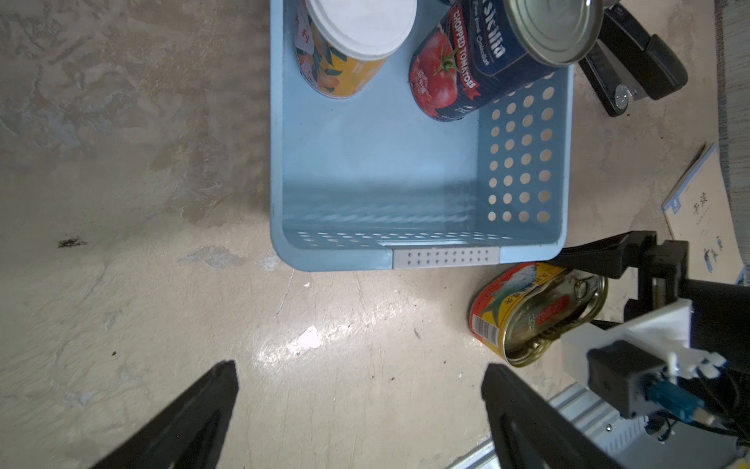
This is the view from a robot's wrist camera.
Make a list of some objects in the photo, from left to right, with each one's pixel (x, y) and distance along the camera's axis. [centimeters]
- yellow can with white lid: [341, 45], 14.3 cm
- blue plastic basket: [367, 180], 22.6 cm
- black stapler: [627, 63], 29.1 cm

